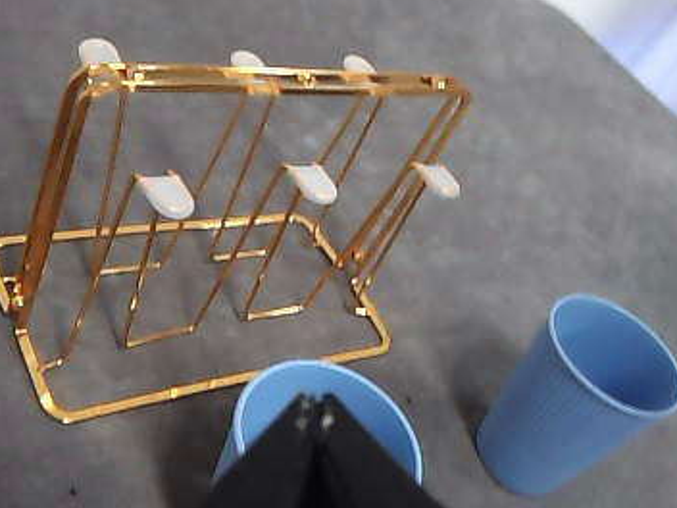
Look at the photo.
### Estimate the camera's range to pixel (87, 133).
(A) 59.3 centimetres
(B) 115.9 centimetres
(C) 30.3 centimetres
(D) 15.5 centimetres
A

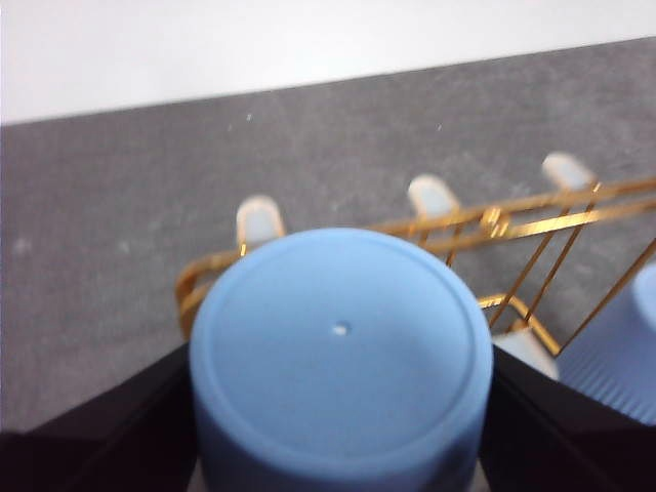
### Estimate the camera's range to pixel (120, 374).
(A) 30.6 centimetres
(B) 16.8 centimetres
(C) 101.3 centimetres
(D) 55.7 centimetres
A

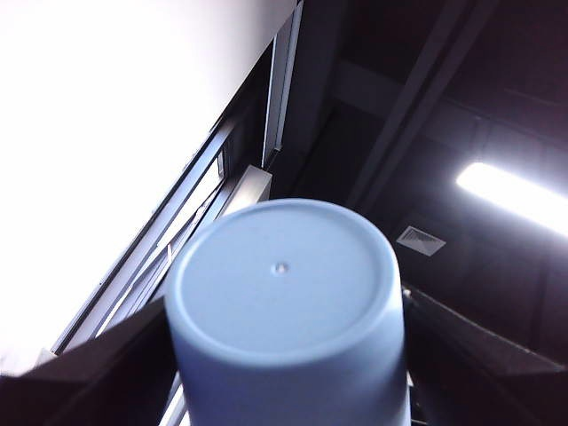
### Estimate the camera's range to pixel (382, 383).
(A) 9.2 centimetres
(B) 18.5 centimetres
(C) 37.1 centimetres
A

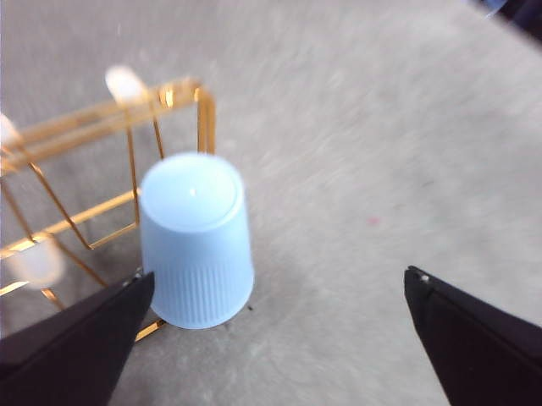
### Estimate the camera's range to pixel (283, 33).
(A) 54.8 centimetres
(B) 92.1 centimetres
A

